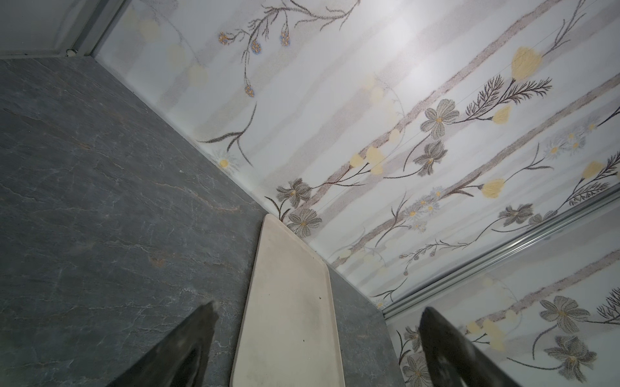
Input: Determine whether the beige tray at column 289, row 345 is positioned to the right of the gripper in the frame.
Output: nope
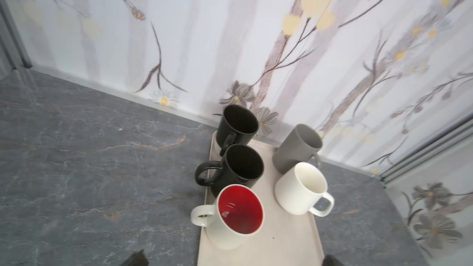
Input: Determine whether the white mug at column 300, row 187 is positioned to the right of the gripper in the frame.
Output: yep
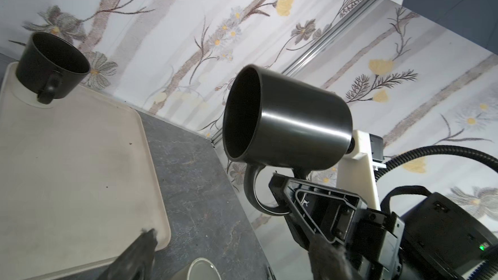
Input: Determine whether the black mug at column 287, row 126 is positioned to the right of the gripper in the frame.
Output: yep
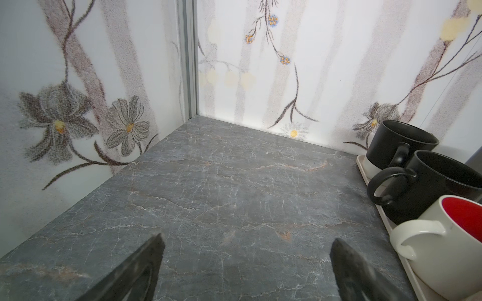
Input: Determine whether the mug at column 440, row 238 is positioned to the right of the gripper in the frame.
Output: yep
